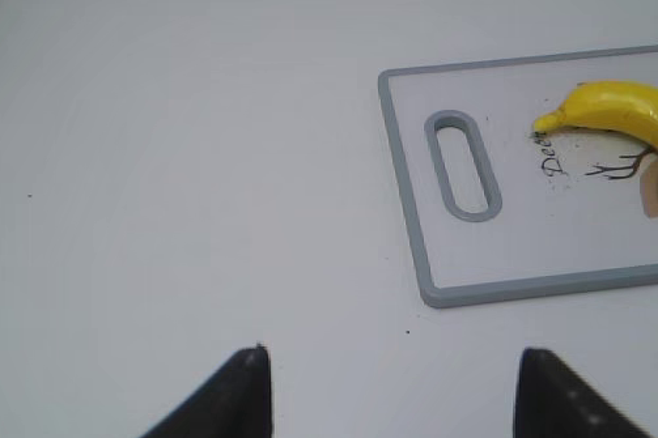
What's the forward offset of the board at (406,194) from the fingertips along the tool axis?
(A) 23.4 in
(B) 12.6 in
B

By how much, and which way, is the board at (406,194) off to the side of the gripper? Use inches.
Right 0.5 in.

